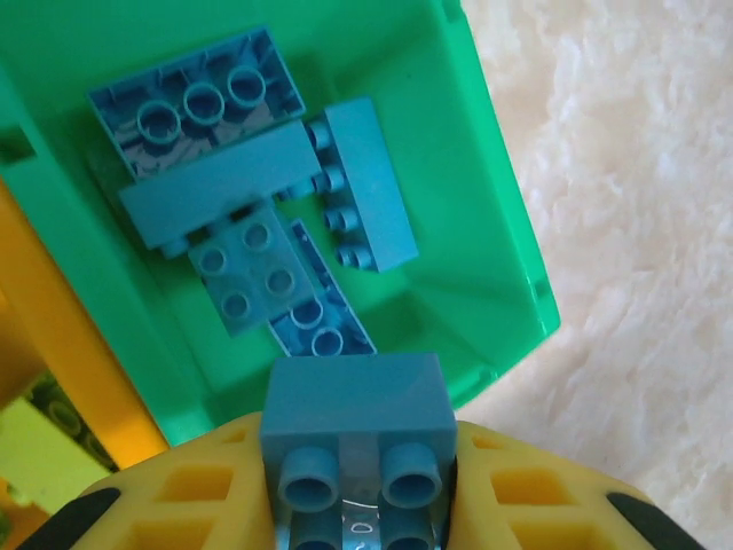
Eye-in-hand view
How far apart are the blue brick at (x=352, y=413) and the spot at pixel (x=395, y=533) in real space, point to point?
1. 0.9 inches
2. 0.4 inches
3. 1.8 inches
1. 0.9 inches
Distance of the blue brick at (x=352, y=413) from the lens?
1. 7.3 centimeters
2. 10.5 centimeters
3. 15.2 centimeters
1. 7.3 centimeters
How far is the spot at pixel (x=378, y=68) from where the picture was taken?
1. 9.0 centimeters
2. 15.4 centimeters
2. 15.4 centimeters
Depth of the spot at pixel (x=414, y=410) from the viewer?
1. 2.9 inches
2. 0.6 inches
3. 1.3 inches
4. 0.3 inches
1. 2.9 inches
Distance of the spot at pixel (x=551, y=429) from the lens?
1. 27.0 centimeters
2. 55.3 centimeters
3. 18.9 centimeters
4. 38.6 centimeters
1. 27.0 centimeters
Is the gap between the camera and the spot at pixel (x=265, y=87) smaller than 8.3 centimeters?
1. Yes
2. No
2. No
